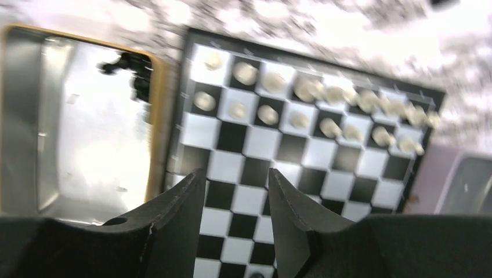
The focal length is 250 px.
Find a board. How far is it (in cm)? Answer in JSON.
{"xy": [354, 175], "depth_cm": 27.7}
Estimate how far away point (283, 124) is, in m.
0.255
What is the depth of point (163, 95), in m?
0.231
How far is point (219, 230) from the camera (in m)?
0.275
